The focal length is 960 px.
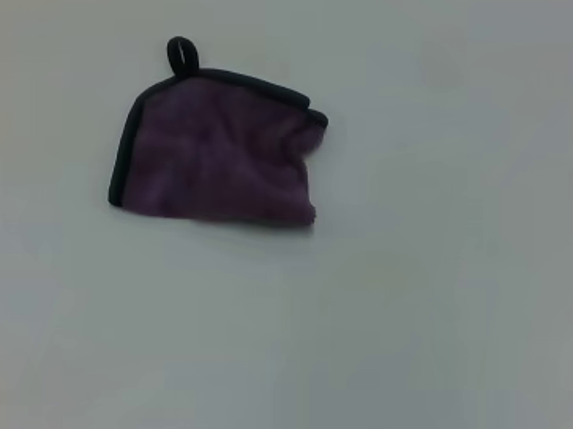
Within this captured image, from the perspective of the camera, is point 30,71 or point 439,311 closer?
point 439,311

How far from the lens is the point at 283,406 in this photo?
500 millimetres

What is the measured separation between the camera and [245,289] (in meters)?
0.537

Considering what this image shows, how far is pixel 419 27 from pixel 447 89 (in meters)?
0.056

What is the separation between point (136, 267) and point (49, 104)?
131 millimetres

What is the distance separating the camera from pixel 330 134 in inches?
23.82

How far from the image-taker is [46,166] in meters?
0.574

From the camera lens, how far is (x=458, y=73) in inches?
25.32

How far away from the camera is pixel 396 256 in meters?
0.558

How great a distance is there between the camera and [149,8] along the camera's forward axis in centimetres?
65.3

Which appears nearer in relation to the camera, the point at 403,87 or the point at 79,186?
the point at 79,186

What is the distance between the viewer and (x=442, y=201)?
22.95 inches

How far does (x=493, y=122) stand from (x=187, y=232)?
0.212 m

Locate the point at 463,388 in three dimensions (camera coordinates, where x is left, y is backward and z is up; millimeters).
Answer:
(-95, -514, -94)

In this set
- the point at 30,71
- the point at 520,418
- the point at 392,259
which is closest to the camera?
the point at 520,418

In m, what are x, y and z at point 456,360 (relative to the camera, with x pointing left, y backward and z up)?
(-0.093, -0.523, -0.080)

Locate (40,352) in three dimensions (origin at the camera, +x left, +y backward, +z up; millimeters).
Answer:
(131, -505, -74)

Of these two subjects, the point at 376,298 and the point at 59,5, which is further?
the point at 59,5

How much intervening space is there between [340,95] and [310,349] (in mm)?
184

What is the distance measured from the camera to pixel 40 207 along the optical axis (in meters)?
0.557

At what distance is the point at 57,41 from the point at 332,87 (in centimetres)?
18.1

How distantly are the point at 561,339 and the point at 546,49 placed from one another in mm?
220

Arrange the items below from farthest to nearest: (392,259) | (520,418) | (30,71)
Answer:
1. (30,71)
2. (392,259)
3. (520,418)
